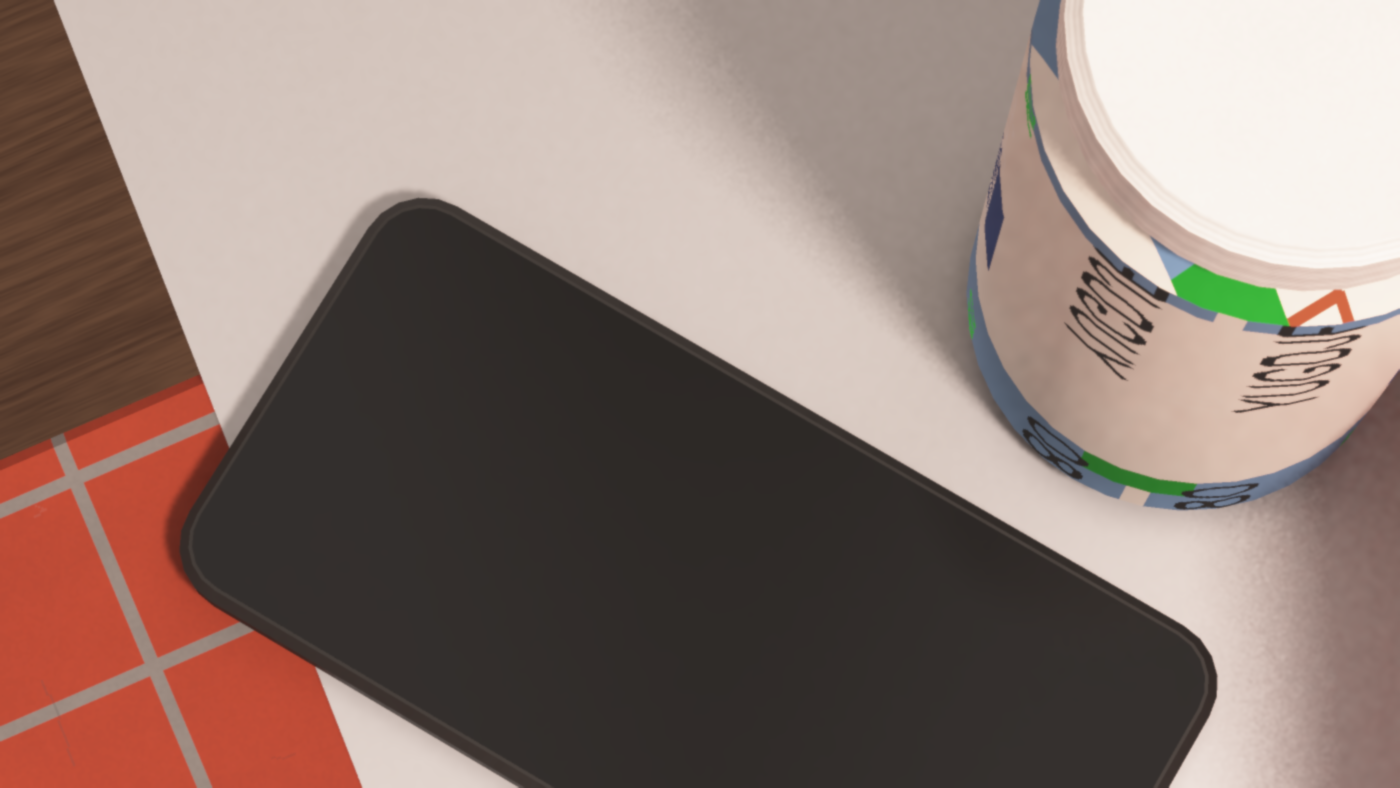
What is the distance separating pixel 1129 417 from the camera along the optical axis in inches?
21.69

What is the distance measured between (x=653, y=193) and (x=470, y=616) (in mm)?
71

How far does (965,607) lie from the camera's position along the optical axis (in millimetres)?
593

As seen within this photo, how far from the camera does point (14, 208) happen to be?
1262 mm

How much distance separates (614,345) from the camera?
0.601 metres

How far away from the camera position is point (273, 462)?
59.7 cm

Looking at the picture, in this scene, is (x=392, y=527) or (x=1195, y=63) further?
(x=392, y=527)

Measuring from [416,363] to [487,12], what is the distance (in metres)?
0.057

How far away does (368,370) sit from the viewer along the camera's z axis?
23.64 inches

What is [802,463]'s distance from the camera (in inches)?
23.53

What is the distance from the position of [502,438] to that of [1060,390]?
8.6 cm

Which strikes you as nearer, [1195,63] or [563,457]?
[1195,63]

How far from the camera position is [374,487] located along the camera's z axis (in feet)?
1.958

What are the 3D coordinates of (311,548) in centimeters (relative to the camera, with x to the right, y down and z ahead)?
(-5.6, 2.2, 59.5)

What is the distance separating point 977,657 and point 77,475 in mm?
134

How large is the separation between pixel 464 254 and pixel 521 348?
0.016 m

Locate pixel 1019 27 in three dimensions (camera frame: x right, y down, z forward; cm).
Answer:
(4.8, -5.5, 62.1)

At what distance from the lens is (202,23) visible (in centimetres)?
62.0

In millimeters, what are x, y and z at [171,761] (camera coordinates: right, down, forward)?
(-76, 53, 597)

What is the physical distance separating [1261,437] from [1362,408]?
0.067 feet
